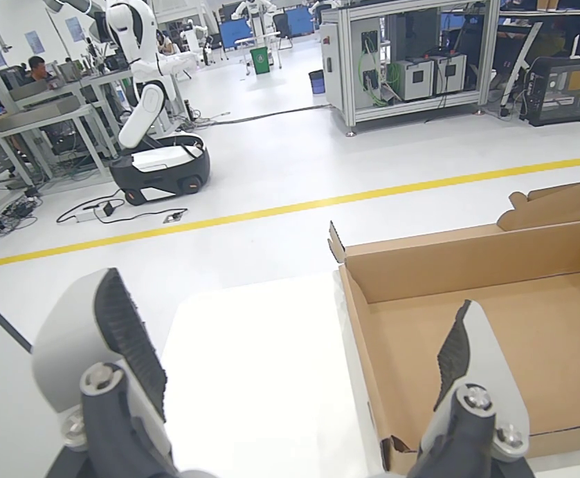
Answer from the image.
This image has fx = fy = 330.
Relative to the camera, point x=501, y=457 sits at a depth of 6.8 cm.
From the lens, point x=537, y=387 is about 27.8 cm away.
The extra depth of point x=118, y=236 over point x=266, y=309 is 180.7 cm.
The depth of point x=259, y=471 is 26.7 cm.
The range from the camera to point x=98, y=74 is 311.7 cm.
The distance from the camera to point x=365, y=16 is 258.8 cm.
